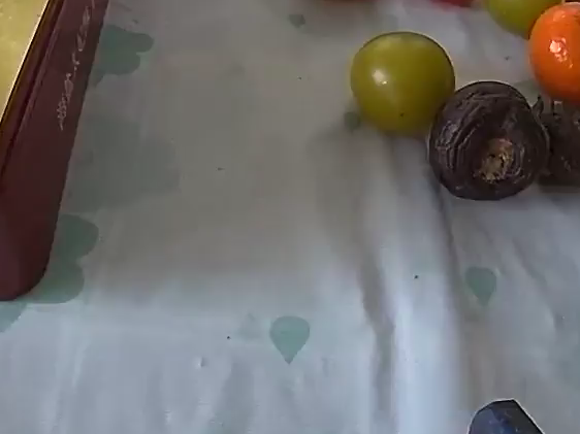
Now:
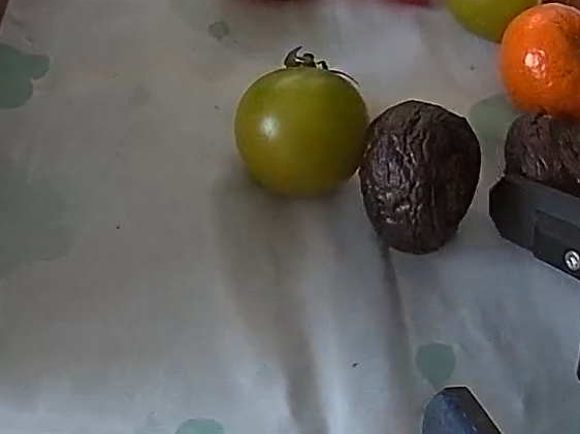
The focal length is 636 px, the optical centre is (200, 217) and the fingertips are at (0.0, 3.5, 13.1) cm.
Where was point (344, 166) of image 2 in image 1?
[432, 116]
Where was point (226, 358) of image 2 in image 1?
[312, 271]
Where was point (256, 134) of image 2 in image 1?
[370, 82]
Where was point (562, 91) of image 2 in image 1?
out of view
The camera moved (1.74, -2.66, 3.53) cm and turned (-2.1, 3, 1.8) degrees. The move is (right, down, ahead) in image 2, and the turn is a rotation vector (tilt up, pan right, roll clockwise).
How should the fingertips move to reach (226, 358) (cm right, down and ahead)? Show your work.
In image 1: (312, 271)
Lens distortion: small
With the camera's turn undone = (312, 271) rotated by (2.1, -3, -1.8) degrees = (279, 244)
Shift in y = 244 - 358 = -114 px
Pixels from centre = 244 - 217 = 27 px
Depth = (focal length · move down - pixels from centre · move ahead) / shift = (636 · (-2.66) - 27 · 3.53) / (-114) = (-1691.76 - 95.31) / (-114) = -1787.07 / (-114) = 15.7 cm
Right of the camera = (x - centre x) · depth / focal length = (226 - 200) · 15.7 / 636 = 0.6 cm
Down from the camera = (y - centre y) · depth / focal length = (358 - 217) · 15.7 / 636 = 3.5 cm
From the fingertips = (right, down, depth) - fingertips = (0.6, 3.5, 15.7) - (0.0, 3.5, 13.1) = (0.6, 0.0, 2.6) cm
Would the fingertips close on that exact spot? no
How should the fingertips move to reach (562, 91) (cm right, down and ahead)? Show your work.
In image 1: out of view, so can't triangulate
Depth ≈ 17.2 cm
Right of the camera ≈ 11.3 cm
Down from the camera ≈ -3.9 cm
From the fingertips = (right, down, depth) - fingertips = (11.3, -3.9, 17.2) - (0.0, 3.5, 13.1) = (11.3, -7.4, 4.1) cm
Would the fingertips close on that exact spot? no
